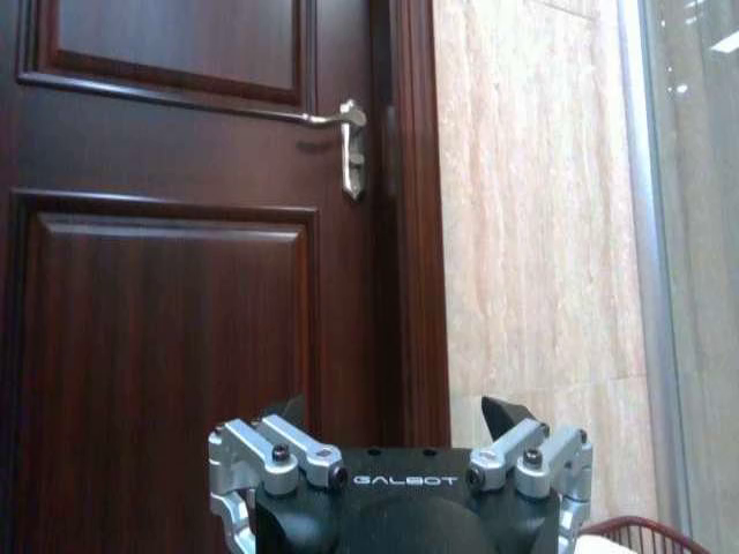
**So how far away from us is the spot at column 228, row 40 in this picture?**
Depth: 680 mm.

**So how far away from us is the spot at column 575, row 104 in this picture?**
Depth: 818 mm.

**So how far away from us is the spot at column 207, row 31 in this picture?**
Depth: 669 mm.

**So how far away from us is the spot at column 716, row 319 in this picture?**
Depth: 878 mm.

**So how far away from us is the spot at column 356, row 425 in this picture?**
Depth: 691 mm.

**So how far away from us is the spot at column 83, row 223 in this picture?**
Depth: 577 mm.

